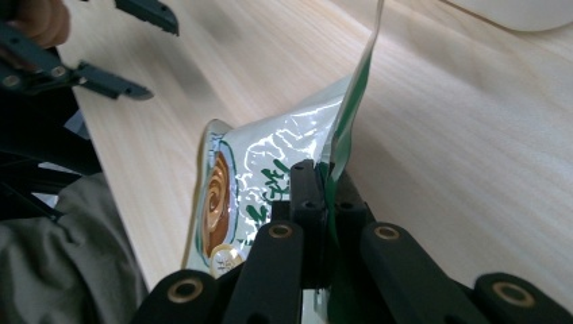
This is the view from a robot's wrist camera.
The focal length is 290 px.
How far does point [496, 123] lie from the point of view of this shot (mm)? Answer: 137 millimeters
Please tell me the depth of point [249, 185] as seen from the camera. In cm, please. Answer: 15.7 centimeters
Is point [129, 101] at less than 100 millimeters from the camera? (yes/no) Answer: no
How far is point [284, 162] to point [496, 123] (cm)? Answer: 10.2 centimeters
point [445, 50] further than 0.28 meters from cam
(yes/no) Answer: no
